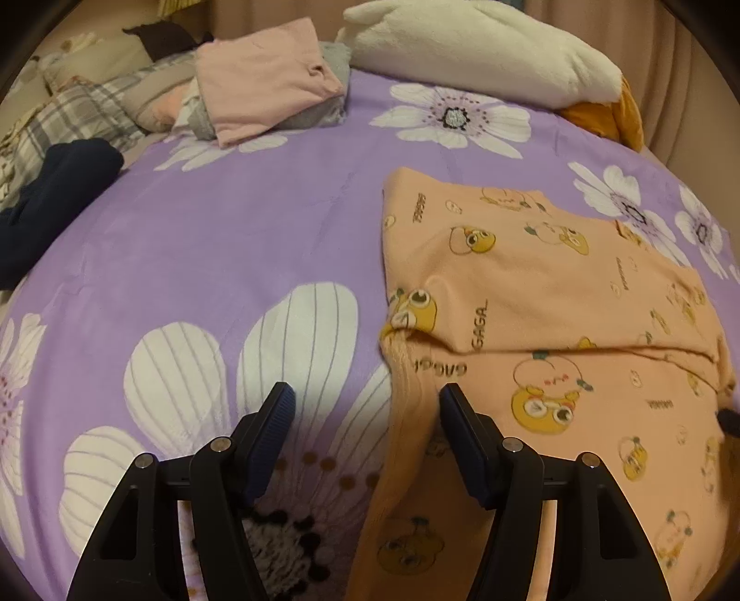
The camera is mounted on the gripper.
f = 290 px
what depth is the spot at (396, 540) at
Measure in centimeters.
7.2 cm.

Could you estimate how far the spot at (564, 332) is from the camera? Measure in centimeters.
11.6 cm.

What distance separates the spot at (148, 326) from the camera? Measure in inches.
4.9 in.

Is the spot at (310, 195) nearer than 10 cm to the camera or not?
No.

